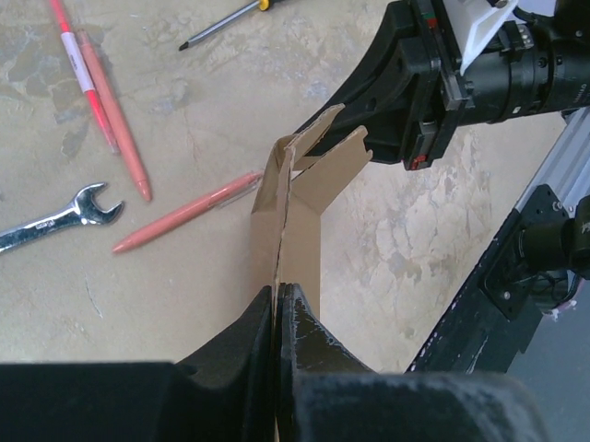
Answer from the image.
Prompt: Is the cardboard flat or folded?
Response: Folded.

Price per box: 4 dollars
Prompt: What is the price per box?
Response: The price per box is 4 dollars.

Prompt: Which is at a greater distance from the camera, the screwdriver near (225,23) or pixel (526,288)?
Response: Pixel (526,288)

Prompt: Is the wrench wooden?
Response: No, it's shiny metal.

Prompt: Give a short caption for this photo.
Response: Robot grippers handle a piece of cardboard on a table scattered with pens and tools.

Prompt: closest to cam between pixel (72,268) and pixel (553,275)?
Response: Pixel (72,268)

